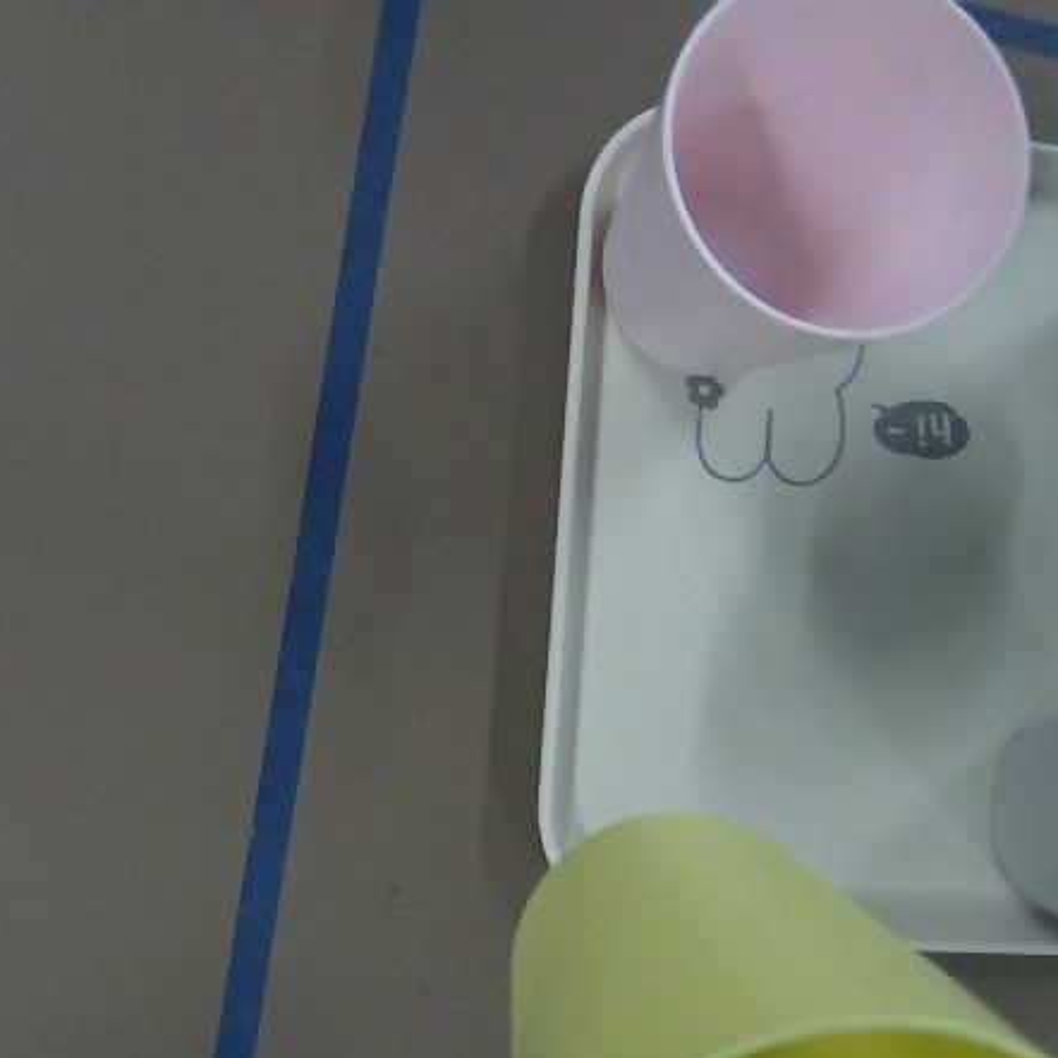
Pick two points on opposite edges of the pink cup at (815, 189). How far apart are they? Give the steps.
Actual size ≈ 8.3 cm
Endpoints: (623, 189), (1025, 189)
Size in the image = 1025 - 623 = 402 px
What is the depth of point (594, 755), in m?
0.298
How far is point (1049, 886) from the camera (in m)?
0.286
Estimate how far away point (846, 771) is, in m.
0.307
